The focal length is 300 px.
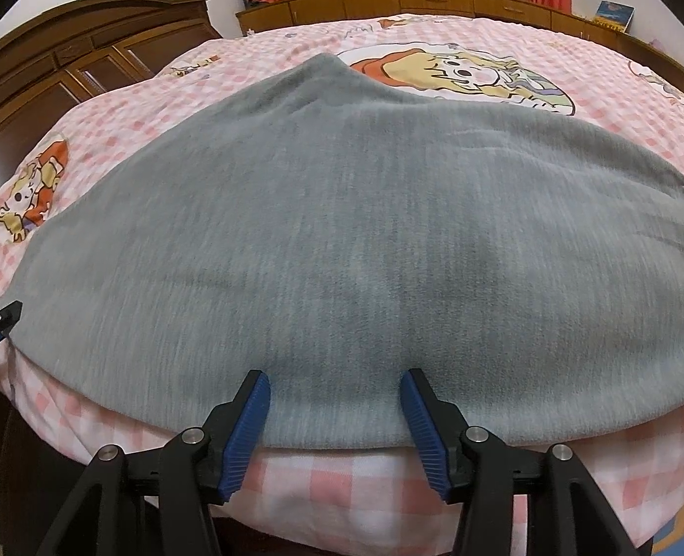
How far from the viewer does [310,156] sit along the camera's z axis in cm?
14.5

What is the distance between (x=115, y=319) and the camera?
0.458 ft

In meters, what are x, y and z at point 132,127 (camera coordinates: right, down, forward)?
(-0.315, -0.236, 0.337)

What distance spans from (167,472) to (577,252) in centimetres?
16.3

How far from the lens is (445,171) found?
12.5cm

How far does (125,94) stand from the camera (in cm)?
45.7

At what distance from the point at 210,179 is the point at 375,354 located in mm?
129

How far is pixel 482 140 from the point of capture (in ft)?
0.424

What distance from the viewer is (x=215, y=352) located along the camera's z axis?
119mm

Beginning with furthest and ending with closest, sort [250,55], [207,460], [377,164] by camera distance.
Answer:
[250,55] > [377,164] > [207,460]

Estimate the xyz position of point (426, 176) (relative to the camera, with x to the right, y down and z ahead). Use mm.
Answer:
(38, -46, 127)

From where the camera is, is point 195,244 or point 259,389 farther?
point 195,244

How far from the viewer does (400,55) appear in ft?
1.088

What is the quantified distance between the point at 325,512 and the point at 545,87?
1.490ft

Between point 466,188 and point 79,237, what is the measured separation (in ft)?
0.929

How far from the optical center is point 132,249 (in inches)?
6.12

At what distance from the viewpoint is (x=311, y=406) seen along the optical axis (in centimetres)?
10.5

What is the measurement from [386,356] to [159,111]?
1.565 ft

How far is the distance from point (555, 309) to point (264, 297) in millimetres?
117

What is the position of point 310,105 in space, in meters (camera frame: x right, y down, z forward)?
(-0.017, -0.100, 0.155)

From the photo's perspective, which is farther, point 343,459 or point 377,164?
point 377,164

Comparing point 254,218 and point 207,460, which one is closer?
point 207,460

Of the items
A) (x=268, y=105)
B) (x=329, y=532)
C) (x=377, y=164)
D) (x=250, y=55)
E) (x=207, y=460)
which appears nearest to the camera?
(x=207, y=460)
